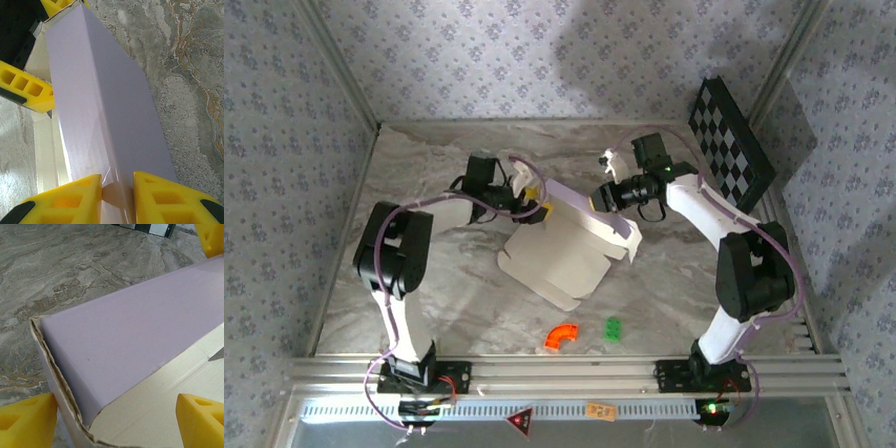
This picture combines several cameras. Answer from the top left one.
> How far should I advance the hand so its fingertips are level with the folded ridge at (101, 107)? No need to be exact. Tell me briefly.
Approx. 3 centimeters.
> Relative to my fingertips, how far to the side is the folded ridge at (101, 107)? No need to be exact. Tell me briefly.
Looks like 1 centimeter to the left.
> In the wrist cam view, is the folded ridge at (101, 107) up or down from where the gripper points, and by how much? No need to be exact. Tell me briefly.
3 centimeters up.
